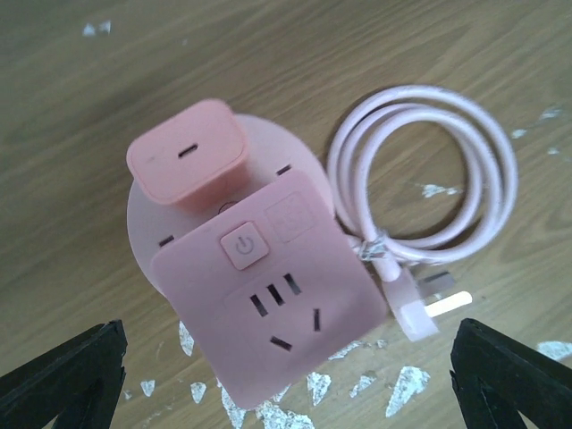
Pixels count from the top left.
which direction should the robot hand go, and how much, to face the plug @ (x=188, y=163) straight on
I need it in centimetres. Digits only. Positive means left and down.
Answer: +3.6, -3.5
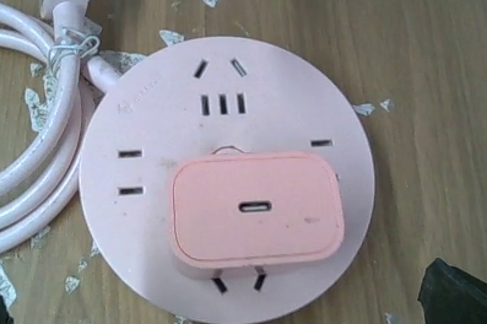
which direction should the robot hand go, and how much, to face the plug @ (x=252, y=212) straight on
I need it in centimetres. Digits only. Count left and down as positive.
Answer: -0.9, -0.3
